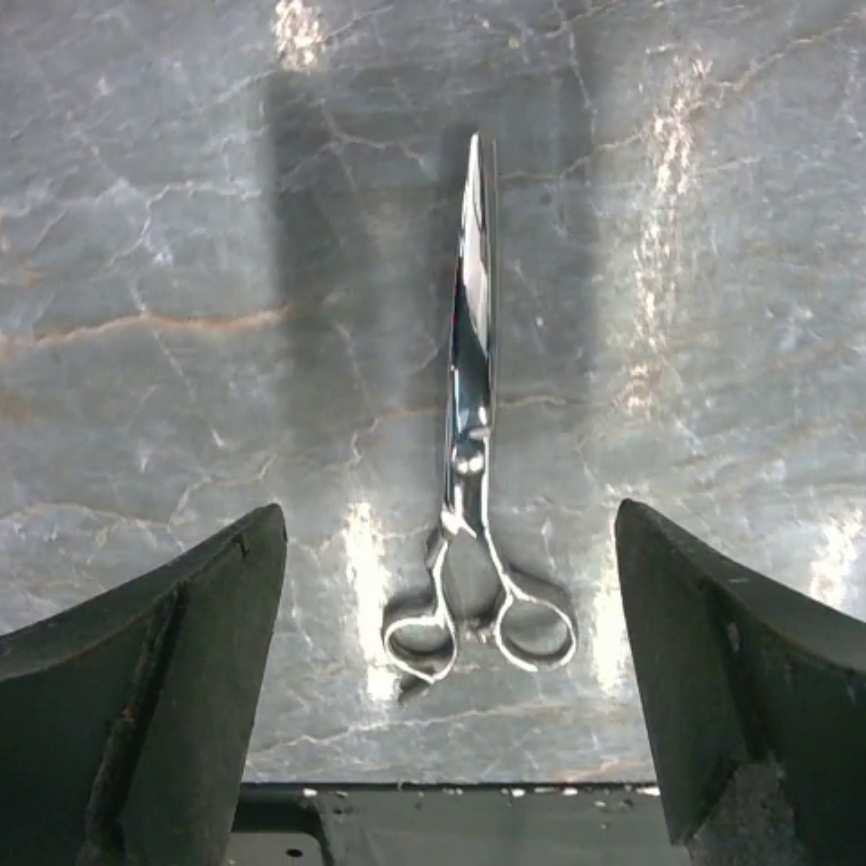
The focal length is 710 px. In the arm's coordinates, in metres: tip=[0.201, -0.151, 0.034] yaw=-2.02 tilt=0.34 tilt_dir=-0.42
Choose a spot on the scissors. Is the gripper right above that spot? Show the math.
Scissors: pixel (469, 424)
Going straight down, the gripper lands at: (452, 455)
Offset right in the image ≈ 0.004 m
Offset up in the image ≈ 0.010 m
Image right, in the arm's axes = (cos(yaw), sin(yaw)) = (cos(-2.02), sin(-2.02)) = (-0.434, -0.901)
Image up, in the arm's axes = (-sin(yaw), cos(yaw)) = (0.901, -0.434)
Move = offset right × image right + offset up × image up = 0.004 × (-0.434, -0.901) + 0.010 × (0.901, -0.434) = (0.007, -0.008) m
Target = tip + move = (0.201, -0.151) + (0.007, -0.008) = (0.208, -0.159) m
Length of the move = √(0.007² + (-0.008)²) = 0.011 m
Lined up (within 0.02 m)? 0.011 < 0.02, so yes
